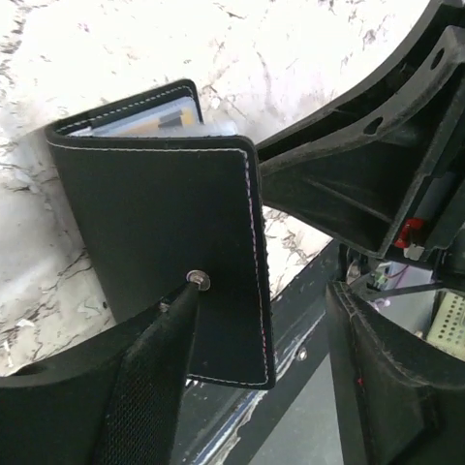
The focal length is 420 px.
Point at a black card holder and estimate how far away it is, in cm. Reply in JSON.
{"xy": [162, 193], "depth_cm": 13.6}
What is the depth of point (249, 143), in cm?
12.0
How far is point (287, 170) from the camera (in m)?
0.197
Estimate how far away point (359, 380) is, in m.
0.087
